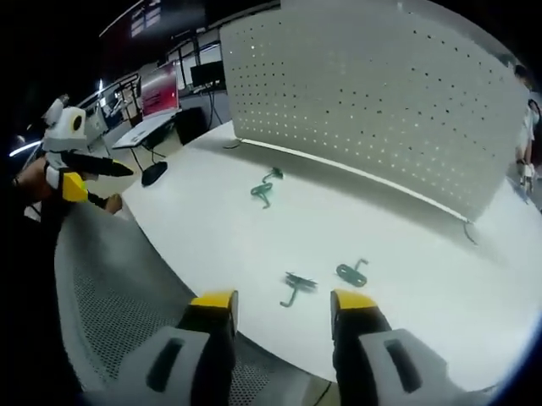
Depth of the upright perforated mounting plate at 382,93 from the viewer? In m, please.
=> about 0.232 m
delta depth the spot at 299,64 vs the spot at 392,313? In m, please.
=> about 0.101 m
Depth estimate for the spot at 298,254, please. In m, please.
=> about 0.251 m
